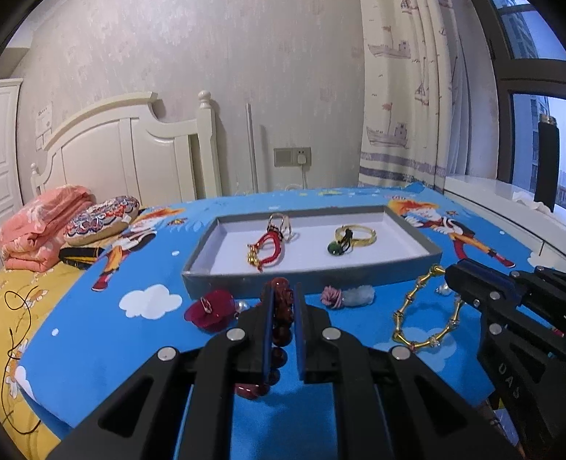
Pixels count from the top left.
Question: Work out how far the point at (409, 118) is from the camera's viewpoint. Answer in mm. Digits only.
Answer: 661

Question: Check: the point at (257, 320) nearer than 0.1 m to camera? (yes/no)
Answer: Yes

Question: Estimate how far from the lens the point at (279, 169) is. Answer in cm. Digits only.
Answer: 105.0

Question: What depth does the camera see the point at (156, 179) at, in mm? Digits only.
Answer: 978

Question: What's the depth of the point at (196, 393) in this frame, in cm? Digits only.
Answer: 4.3

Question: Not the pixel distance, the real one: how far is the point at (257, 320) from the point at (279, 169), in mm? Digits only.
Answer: 1020

